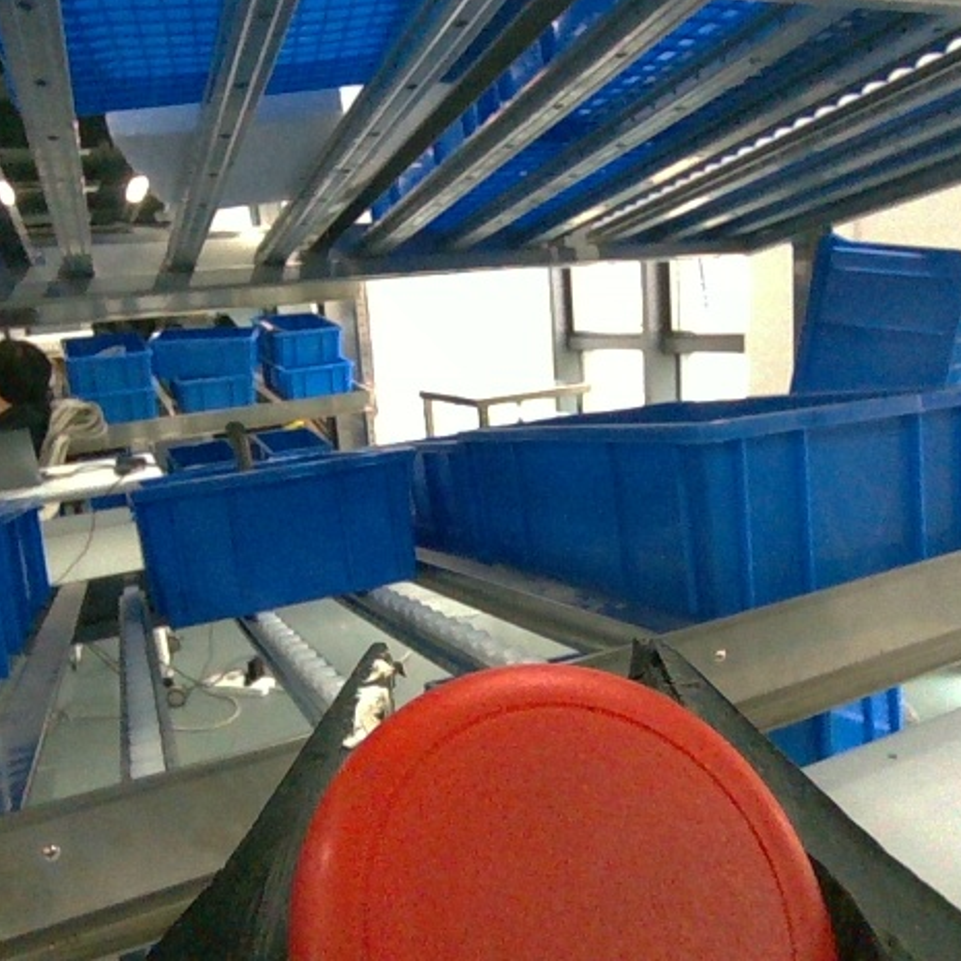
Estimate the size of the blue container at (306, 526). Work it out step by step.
Real size ≈ 31.7 cm
Edge pixels: (145, 557), (407, 508)
Size in the image = √((407 − 145)² + (557 − 508)²) = 267 px
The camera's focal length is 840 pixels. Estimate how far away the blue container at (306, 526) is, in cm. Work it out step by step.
Distance from the camera = focal length × real size / size in the image = 840 × 31.7 / 267 = 99.7 cm
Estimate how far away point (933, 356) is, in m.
1.036
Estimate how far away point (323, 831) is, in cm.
6.3
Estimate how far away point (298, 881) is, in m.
0.061
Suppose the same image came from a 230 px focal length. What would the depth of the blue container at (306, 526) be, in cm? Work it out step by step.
Distance from the camera = focal length × real size / size in the image = 230 × 31.7 / 267 = 27.3 cm
